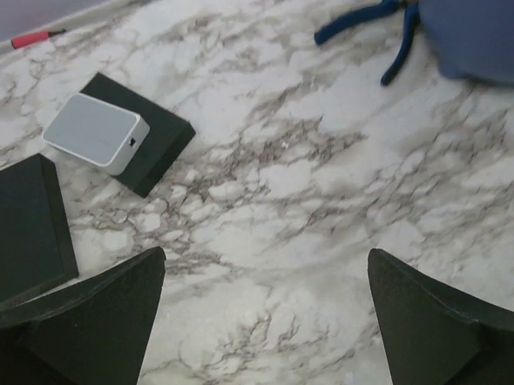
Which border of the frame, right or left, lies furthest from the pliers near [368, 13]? Left.
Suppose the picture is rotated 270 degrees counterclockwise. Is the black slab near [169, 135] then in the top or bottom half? Top.
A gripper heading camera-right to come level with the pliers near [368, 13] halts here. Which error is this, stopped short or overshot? Stopped short.
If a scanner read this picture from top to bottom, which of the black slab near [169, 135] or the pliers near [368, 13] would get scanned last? The black slab.
